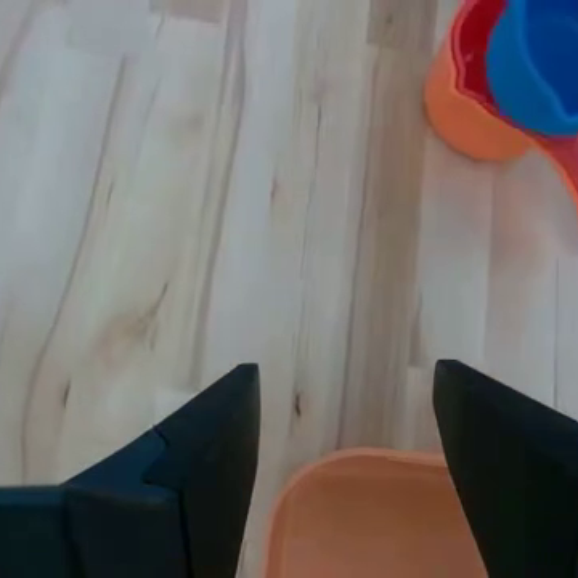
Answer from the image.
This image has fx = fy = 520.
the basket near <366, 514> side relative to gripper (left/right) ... right
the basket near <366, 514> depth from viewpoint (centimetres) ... 26.7
